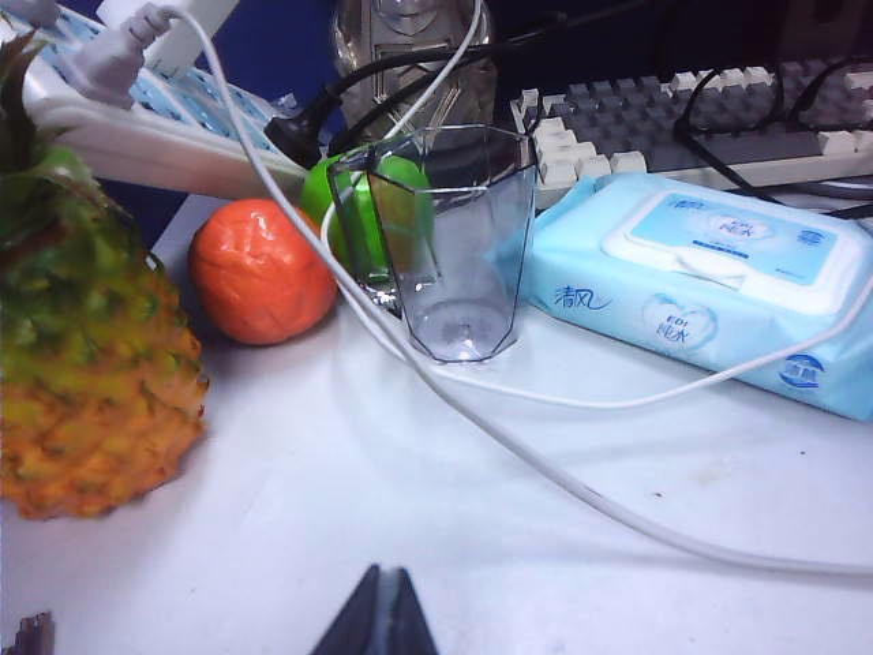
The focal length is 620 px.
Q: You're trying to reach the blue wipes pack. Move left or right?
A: right
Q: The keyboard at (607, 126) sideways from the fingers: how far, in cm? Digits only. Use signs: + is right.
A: 12.3
